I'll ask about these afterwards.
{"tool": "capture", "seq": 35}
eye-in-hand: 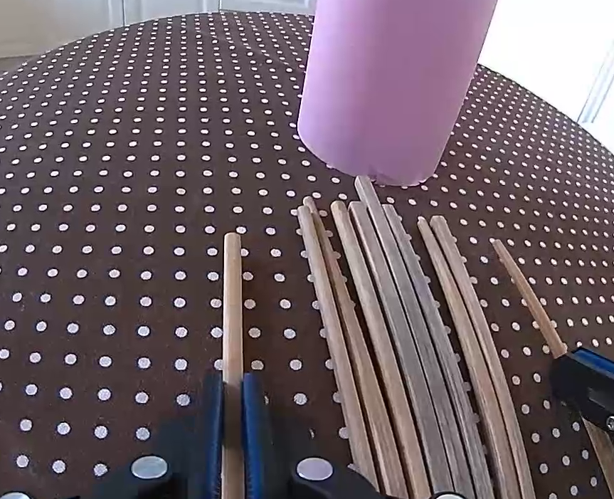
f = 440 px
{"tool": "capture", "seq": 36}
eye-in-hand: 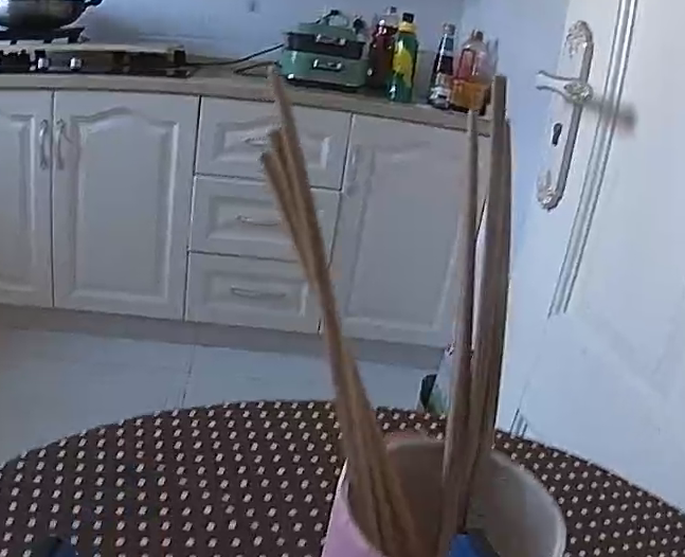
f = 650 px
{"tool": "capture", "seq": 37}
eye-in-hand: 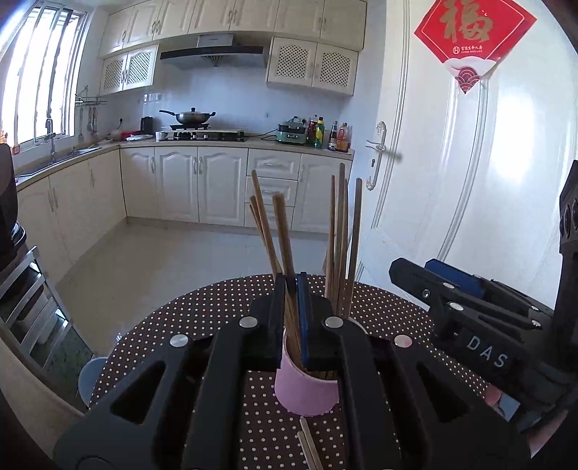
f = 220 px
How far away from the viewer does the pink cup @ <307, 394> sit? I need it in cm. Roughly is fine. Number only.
15
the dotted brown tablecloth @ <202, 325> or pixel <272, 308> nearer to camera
pixel <272, 308>
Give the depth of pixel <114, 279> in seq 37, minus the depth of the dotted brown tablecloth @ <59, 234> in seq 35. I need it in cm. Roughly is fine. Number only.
93
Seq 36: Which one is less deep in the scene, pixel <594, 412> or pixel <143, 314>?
pixel <594, 412>
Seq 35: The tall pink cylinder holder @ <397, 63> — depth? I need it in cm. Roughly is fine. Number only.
17
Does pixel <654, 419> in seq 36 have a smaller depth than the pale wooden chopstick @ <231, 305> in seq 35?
No
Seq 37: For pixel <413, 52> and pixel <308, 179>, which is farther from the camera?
pixel <308, 179>
